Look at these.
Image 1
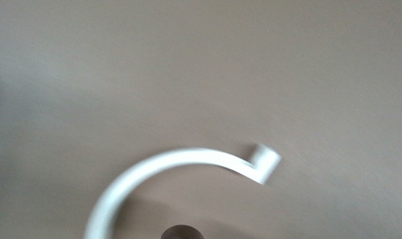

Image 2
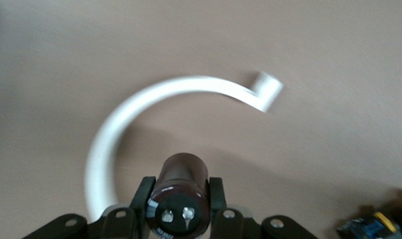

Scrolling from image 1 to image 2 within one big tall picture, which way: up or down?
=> down
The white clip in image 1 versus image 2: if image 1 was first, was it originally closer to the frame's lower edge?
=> yes
